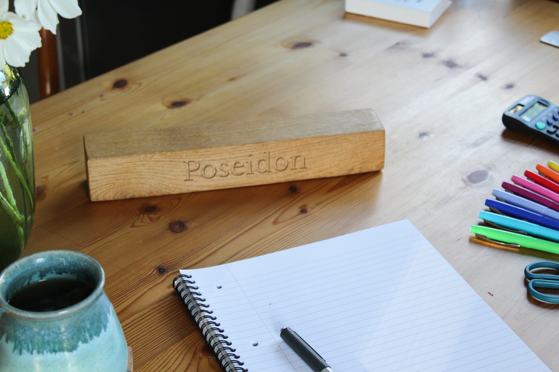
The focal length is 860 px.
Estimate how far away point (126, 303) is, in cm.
80.5
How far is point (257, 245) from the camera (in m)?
0.87
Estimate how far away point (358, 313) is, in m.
0.78
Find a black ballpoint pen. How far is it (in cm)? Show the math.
Position in the image: (304, 350)
Edges: (281, 329), (333, 371)
Span in pixels = √((333 - 281)² + (371 - 329)²) = 67 px
Real span ≈ 5.8 cm
Distance from the camera = focal length × real span / span in pixels = 860 × 5.8 / 67 = 74.4 cm
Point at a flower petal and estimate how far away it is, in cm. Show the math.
Position in the image: (21, 23)
Edges: (4, 16), (40, 29)
Span in pixels = √((40 - 4)² + (29 - 16)²) = 38 px
Real span ≈ 2.9 cm
Distance from the camera = focal length × real span / span in pixels = 860 × 2.9 / 38 = 65.6 cm
